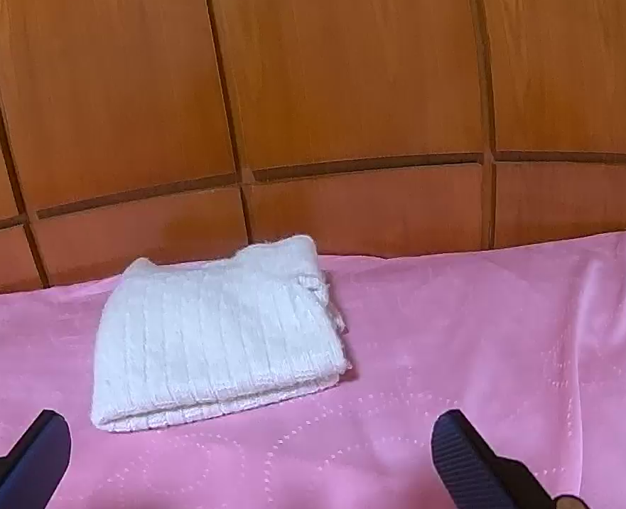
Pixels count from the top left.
Which of pixel 186,196 and the pink bedspread at 570,358 is at the greater distance from the camera?
Pixel 186,196.
Would pixel 122,299 be farther from the viewpoint than pixel 180,37?
No.
What's the z-distance of pixel 559,195 from the camera?
69.2 cm.
How far is pixel 139,238 from me, looking through this camera?
66.3 cm.
How far does the camera sit from pixel 531,268?
56.4 cm.
i need the depth for pixel 53,40
51.3 cm.
distance the pink bedspread at 570,358 and pixel 122,299
46.0 cm.
